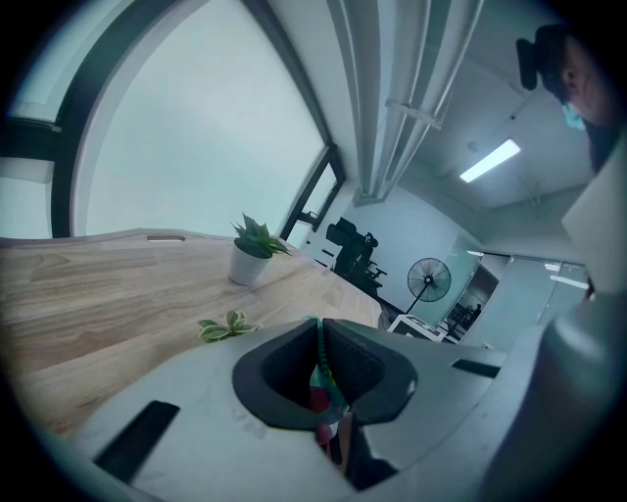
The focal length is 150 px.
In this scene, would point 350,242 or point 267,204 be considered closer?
point 267,204

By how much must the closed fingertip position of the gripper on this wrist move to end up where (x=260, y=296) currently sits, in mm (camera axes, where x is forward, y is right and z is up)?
(254, -153, -71)

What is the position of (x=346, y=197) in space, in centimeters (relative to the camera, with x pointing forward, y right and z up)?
(231.3, 50.4, 84.6)

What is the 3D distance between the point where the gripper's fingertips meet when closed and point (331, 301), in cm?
45.9

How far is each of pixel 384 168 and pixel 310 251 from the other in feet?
4.936

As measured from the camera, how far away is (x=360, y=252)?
2.351 m

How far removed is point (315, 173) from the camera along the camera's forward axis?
1486 mm

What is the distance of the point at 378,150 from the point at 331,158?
21.83 inches

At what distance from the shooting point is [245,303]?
0.315 m

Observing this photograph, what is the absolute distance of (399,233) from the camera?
9.602ft

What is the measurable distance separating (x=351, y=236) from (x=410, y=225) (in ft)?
5.707

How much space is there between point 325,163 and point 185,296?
1.681m

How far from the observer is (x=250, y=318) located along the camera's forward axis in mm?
285

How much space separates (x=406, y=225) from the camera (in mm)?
2877

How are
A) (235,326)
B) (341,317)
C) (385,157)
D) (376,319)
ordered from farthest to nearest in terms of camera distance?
(385,157) → (376,319) → (341,317) → (235,326)

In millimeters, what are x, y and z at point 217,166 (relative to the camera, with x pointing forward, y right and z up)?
(656, -529, 452)

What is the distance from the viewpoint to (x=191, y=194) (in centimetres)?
61.2

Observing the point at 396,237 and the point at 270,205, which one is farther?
the point at 396,237

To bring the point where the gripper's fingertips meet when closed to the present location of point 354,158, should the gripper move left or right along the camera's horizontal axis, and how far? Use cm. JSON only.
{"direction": "right", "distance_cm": 43.3}

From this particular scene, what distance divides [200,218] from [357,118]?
135.5 centimetres

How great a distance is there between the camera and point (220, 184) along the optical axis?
741mm

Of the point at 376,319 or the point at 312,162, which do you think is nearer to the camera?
the point at 376,319

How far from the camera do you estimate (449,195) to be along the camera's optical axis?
8.359 feet

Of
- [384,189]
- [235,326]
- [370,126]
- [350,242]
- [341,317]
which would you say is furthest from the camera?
[384,189]

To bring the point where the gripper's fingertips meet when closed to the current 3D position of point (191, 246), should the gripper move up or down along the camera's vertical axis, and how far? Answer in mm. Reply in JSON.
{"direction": "up", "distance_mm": 61}

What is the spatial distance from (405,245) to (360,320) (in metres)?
2.985

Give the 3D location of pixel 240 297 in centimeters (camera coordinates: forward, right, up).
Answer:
(32.2, -17.9, -11.6)
